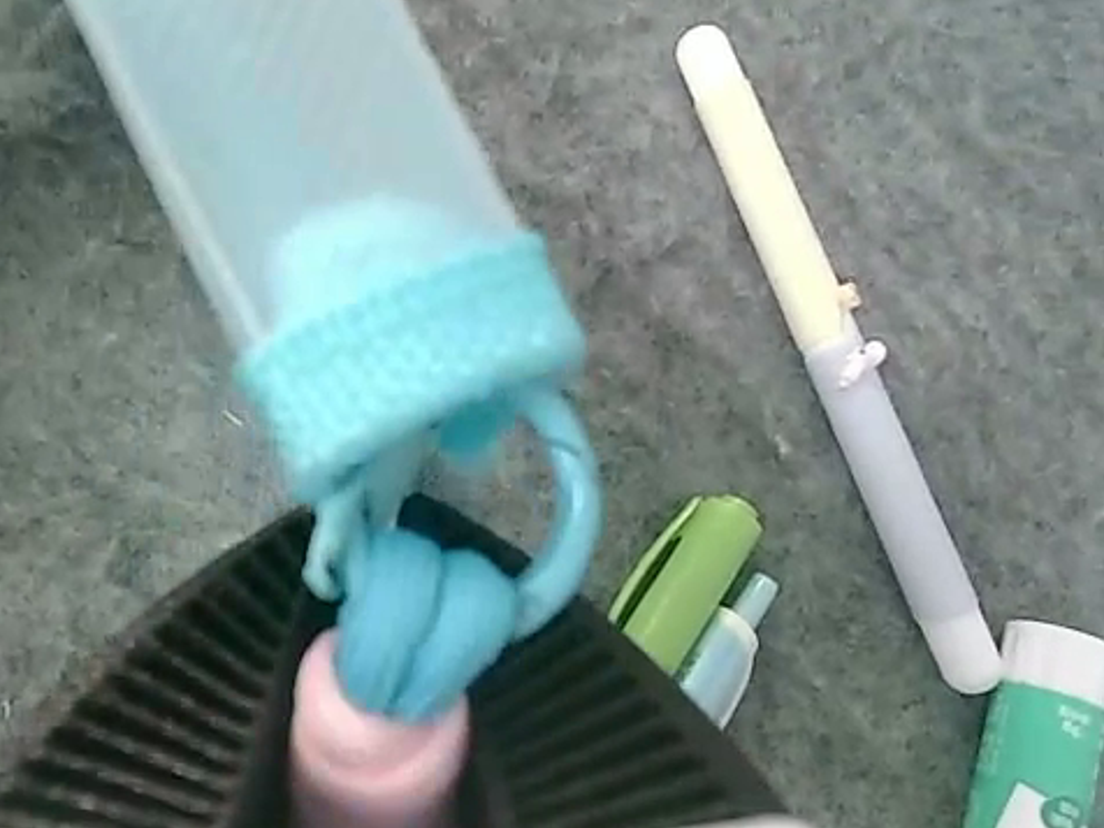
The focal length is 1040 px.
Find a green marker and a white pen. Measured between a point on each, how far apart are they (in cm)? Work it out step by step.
Green marker: at (676, 587), depth ≈ 19.2 cm
White pen: at (819, 307), depth ≈ 21.0 cm
Difference in the image plane ≈ 6.2 cm
Depth difference = 21.0 − 19.2 = 1.8 cm
Total distance = √(difference in the image plane² + depth difference²) = √(6.2² + 1.8²) = 6.5 cm
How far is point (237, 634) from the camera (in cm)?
10.2
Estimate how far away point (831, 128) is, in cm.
22.9
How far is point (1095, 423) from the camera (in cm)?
22.2
